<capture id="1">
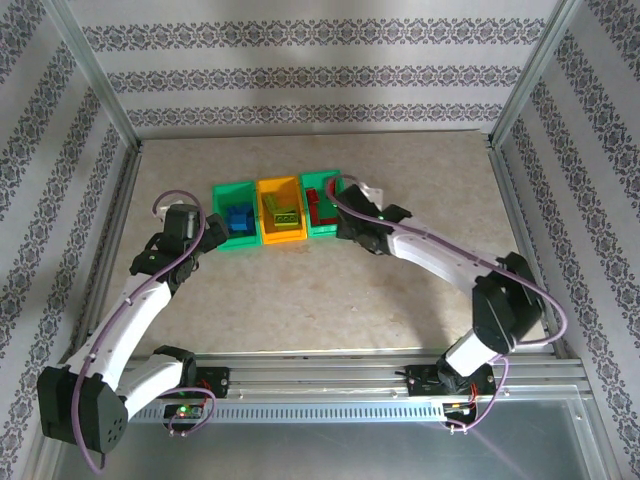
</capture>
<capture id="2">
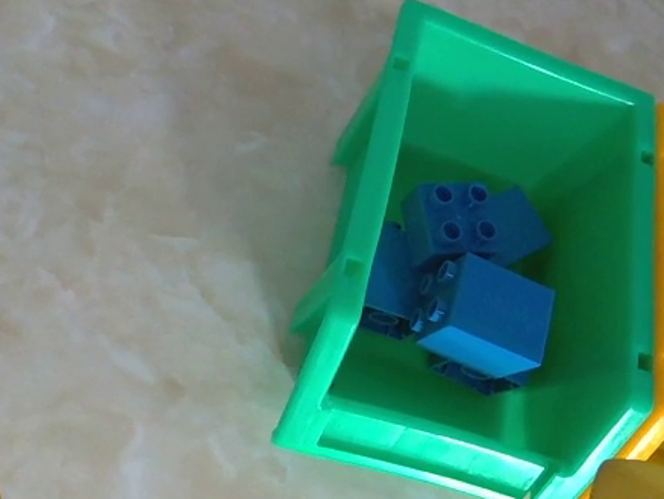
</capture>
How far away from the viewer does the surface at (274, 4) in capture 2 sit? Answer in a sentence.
Its depth is about 0.331 metres.
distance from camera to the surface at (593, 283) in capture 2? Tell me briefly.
About 0.253 metres.
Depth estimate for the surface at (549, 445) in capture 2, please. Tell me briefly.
Maybe 0.244 metres.
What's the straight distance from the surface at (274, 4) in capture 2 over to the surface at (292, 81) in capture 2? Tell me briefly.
Best guess: 0.050 metres.
